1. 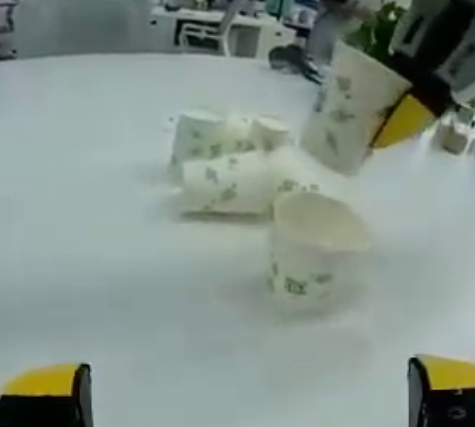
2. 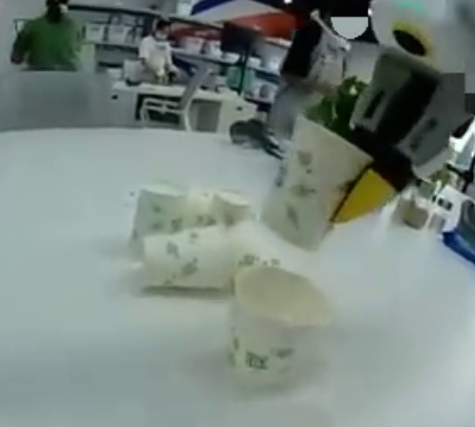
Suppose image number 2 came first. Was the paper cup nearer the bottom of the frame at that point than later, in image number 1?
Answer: yes
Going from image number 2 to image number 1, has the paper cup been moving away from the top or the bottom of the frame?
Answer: the bottom
